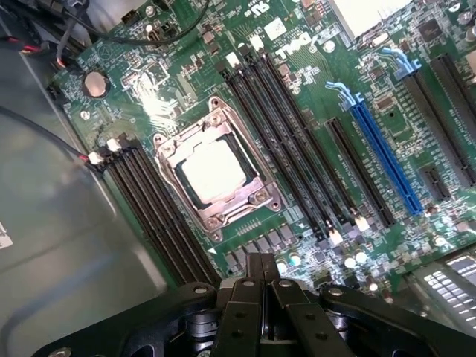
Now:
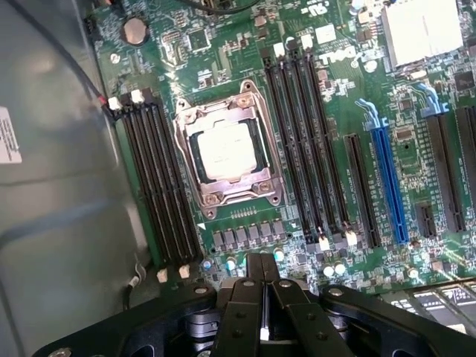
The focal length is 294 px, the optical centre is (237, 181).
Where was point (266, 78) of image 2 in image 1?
[230, 90]
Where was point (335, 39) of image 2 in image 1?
[286, 30]
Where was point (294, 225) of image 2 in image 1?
[301, 226]
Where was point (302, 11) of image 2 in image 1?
[246, 14]
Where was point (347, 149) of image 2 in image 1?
[331, 135]
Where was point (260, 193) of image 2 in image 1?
[258, 203]
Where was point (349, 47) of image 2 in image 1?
[302, 35]
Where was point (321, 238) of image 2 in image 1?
[332, 231]
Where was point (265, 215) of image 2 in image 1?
[270, 223]
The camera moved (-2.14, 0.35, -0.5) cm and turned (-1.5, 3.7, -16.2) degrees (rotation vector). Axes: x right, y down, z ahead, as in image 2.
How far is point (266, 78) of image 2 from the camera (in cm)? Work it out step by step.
Same point in image 1: (230, 90)
Lens distortion: small
Without the rotation = (230, 90) rotated by (1.5, -3.7, 16.2) degrees = (238, 81)
Parallax in x = 238 − 266 = -28 px
Pixels from centre = 238 − 237 = 1 px
Depth = (focal length × move right − pixels from centre × move ahead) ÷ parallax = (294 × (-2.14) − 1 × (-0.5)) ÷ (-28) = (-629.16 − (-0.5)) ÷ (-28) = -628.66 ÷ (-28) = 22.5 cm
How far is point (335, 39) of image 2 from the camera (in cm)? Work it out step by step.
Same point in image 1: (286, 30)
Lens distortion: small
Without the rotation = (286, 30) rotated by (1.5, -3.7, 16.2) degrees = (309, 39)
Parallax in x = 309 − 335 = -26 px
Pixels from centre = 309 − 237 = 72 px
Depth = (focal length × move right − pixels from centre × move ahead) ÷ parallax = (294 × (-2.14) − 72 × (-0.5)) ÷ (-26) = (-629.16 − (-36)) ÷ (-26) = -593.16 ÷ (-26) = 22.8 cm
